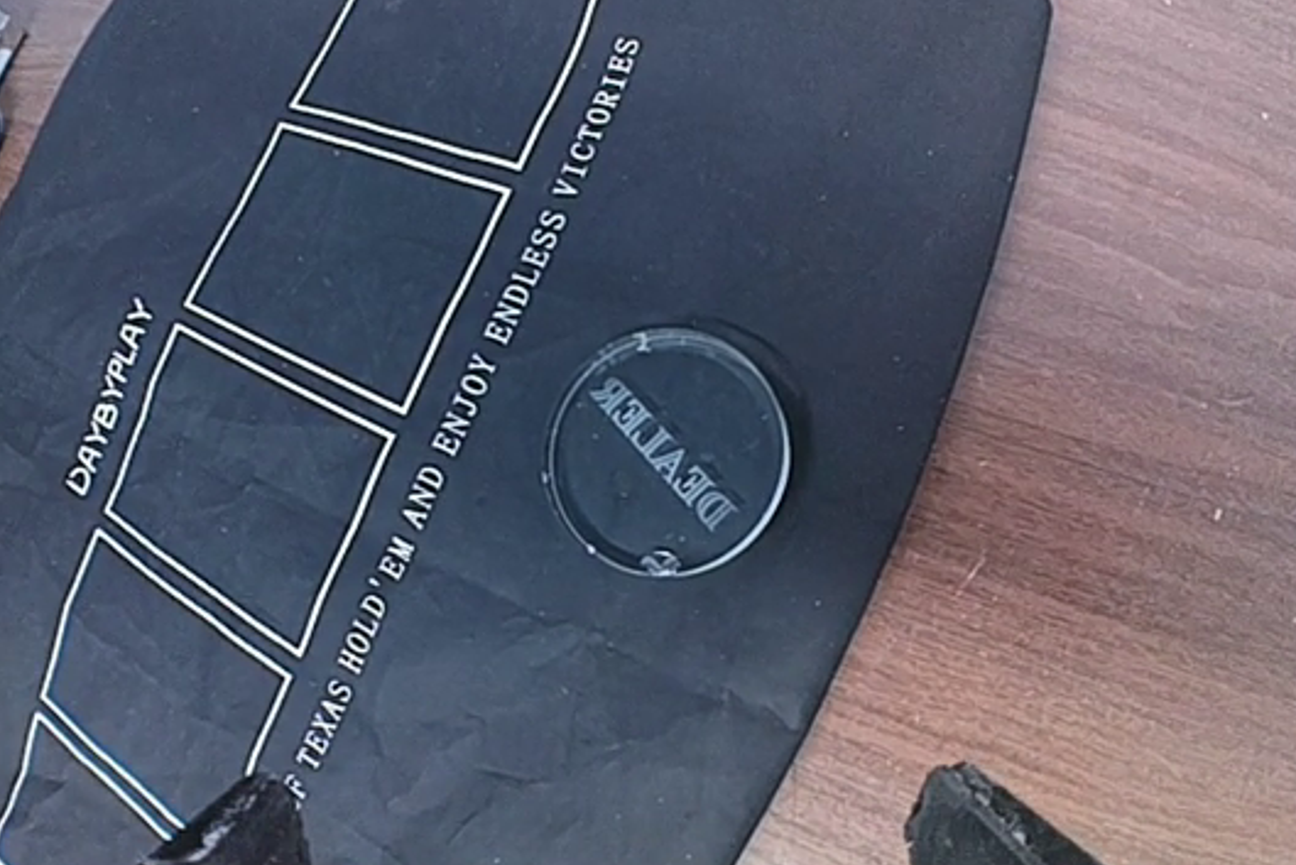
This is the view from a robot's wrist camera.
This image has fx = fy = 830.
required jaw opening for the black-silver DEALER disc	0.060 m
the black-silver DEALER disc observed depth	0.199 m
